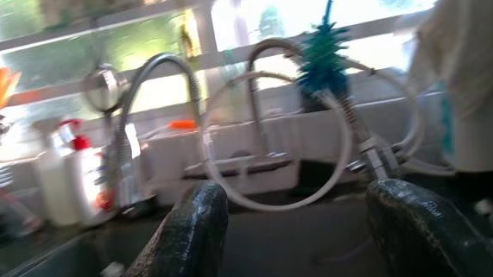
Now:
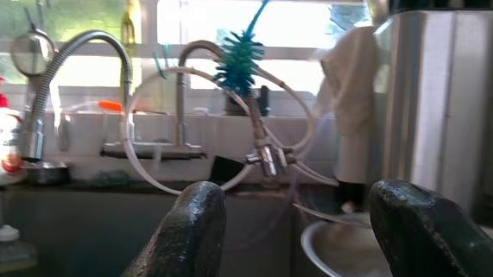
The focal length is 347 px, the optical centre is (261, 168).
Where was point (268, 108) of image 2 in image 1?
[351, 96]
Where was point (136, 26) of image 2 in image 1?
[193, 37]
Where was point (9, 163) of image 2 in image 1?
[102, 200]
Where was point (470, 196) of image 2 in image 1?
out of view
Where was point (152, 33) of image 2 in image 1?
[210, 41]
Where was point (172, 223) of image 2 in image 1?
on the gripper
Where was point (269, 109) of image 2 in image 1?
[353, 97]
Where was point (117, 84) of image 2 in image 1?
[185, 102]
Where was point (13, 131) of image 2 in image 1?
[99, 169]
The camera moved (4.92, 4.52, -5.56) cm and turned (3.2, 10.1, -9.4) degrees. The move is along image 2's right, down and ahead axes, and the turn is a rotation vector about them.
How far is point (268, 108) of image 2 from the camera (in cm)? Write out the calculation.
Same point in image 1: (351, 96)
Lens distortion: small
With the camera's turn undone = (351, 96) rotated by (-3.2, -10.1, 9.4) degrees = (296, 128)
Disparity in x = 296 - 268 = 28 px
Pixels from centre = 296 - 261 = 35 px
Depth = (focal length * move right - pixels from centre * move ahead) / disparity = (347 * 4.92 - 35 * (-5.56)) / 28 = (1707.24 - (-194.6)) / 28 = 1901.84 / 28 = 67.9 cm
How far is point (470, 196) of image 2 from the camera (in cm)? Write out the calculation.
Same point in image 1: out of view, so can't triangulate
Depth ≈ 36.2 cm
